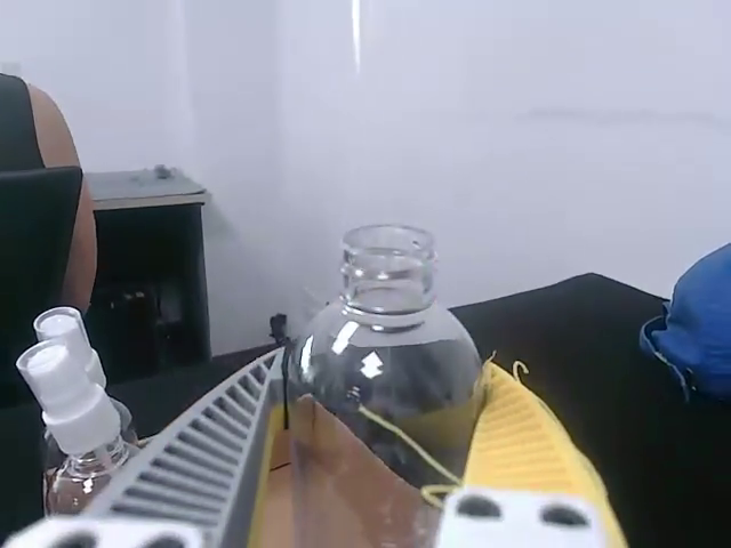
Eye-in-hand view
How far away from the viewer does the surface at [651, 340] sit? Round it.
roughly 0.49 meters
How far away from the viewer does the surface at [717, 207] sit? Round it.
roughly 0.65 meters
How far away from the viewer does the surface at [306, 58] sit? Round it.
roughly 1.26 meters
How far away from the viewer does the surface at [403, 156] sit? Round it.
roughly 1.08 meters
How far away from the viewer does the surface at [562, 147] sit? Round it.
roughly 0.81 meters
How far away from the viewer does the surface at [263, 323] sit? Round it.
roughly 1.72 meters
